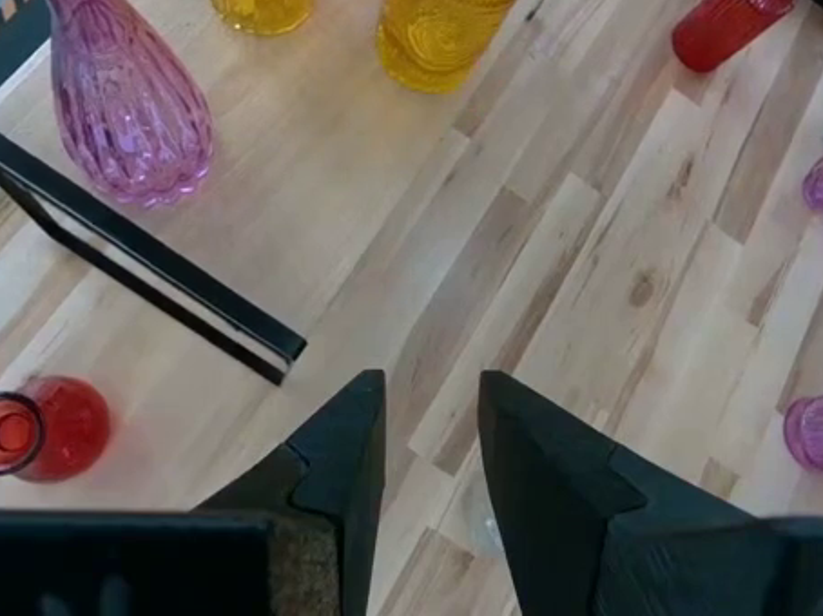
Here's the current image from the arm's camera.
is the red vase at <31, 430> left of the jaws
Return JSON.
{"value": true}
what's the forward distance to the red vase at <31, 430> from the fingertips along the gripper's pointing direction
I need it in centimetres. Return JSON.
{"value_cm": 17.3}
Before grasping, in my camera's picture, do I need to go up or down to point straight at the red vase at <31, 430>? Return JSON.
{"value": "down"}
